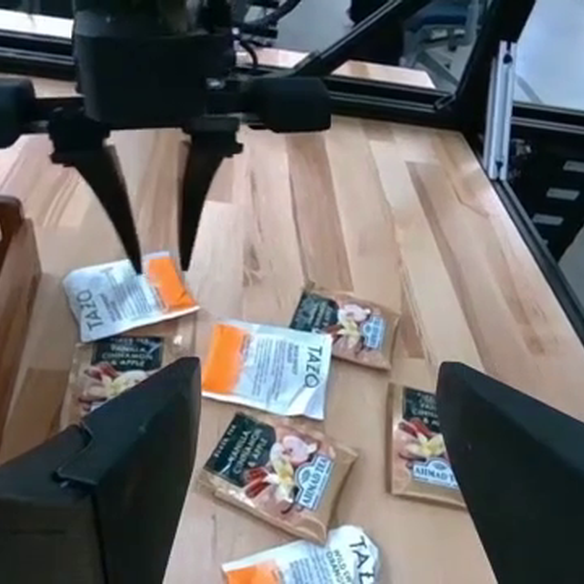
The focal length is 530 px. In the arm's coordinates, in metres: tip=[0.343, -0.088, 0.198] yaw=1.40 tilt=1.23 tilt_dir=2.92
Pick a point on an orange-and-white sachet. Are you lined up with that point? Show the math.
Orange-and-white sachet: pixel (132, 296)
Where the gripper would land if it went straight down: below the image
Gap right in the image ≈ -0.092 m
Gap up in the image ≈ 0.215 m
Image right, in the arm's axes = (cos(yaw), sin(yaw)) = (cos(1.40), sin(1.40)) = (0.170, 0.985)
Image up, in the arm's axes = (-sin(yaw), cos(yaw)) = (-0.985, 0.170)
Move = gap right × image right + gap up × image up = -0.092 × (0.170, 0.985) + 0.215 × (-0.985, 0.170) = (-0.227, -0.054) m
New position = tip + move = (0.343, -0.088) + (-0.227, -0.054) = (0.116, -0.142) m
Distance to move = √((-0.227)² + (-0.054)²) = 0.233 m
Lined up (within 0.02 m)? 0.233 ≥ 0.02, so no
